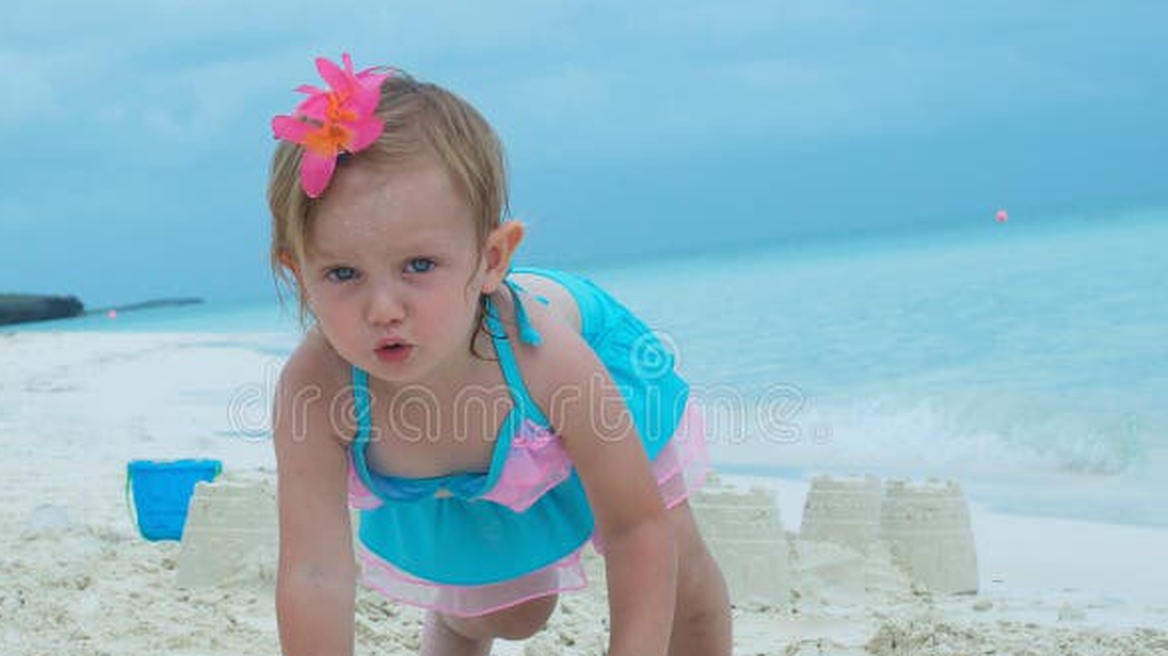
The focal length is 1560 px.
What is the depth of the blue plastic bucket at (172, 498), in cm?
498.0
